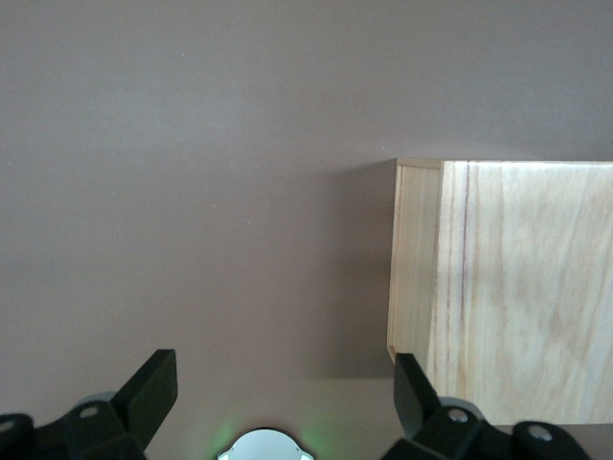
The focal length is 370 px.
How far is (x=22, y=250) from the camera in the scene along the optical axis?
0.640 m

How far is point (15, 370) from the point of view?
68.5 centimetres

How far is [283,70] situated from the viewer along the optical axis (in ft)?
1.932

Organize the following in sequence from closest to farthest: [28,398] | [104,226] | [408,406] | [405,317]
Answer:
[408,406] < [405,317] < [104,226] < [28,398]

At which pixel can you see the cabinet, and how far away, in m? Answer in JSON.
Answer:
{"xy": [508, 287], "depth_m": 0.447}

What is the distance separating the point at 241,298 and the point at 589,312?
0.514 m

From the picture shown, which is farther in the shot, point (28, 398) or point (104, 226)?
point (28, 398)

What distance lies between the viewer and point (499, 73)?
0.596 m

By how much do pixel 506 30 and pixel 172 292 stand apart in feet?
2.316

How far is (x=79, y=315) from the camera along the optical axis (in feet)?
2.186

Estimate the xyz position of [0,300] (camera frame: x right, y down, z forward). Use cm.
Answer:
(-55.2, 11.8, 65.8)

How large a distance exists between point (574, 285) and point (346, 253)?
330mm

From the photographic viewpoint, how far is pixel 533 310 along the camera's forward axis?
0.454 m

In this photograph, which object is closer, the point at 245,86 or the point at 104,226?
the point at 245,86

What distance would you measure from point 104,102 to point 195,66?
159 mm

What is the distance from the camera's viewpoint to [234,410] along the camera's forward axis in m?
0.712

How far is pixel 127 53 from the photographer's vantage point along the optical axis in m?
0.579

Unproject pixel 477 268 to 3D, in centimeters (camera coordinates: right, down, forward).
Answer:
(20.1, 4.1, 44.2)
